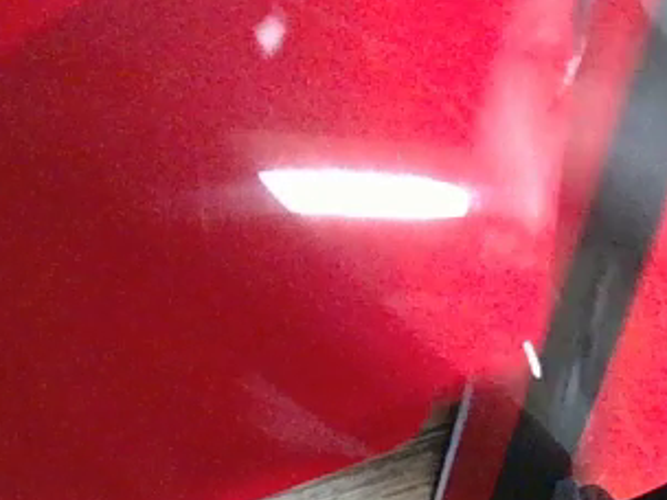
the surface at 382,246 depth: 2.5 inches
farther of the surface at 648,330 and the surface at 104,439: the surface at 648,330
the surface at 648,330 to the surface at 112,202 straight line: 2.3 inches
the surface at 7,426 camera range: 2.1 inches
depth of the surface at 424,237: 2.6 inches
